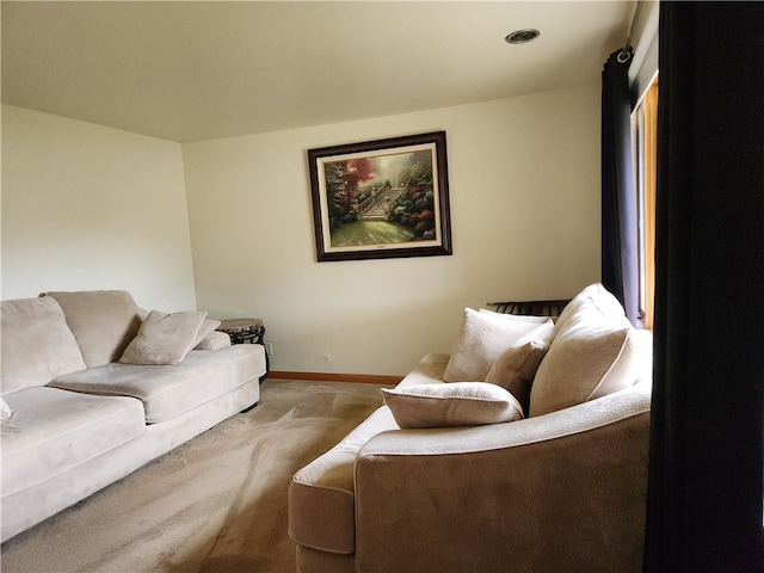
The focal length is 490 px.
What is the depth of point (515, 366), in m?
1.651
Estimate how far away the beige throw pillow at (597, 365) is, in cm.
133.7
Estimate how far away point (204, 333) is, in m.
3.484
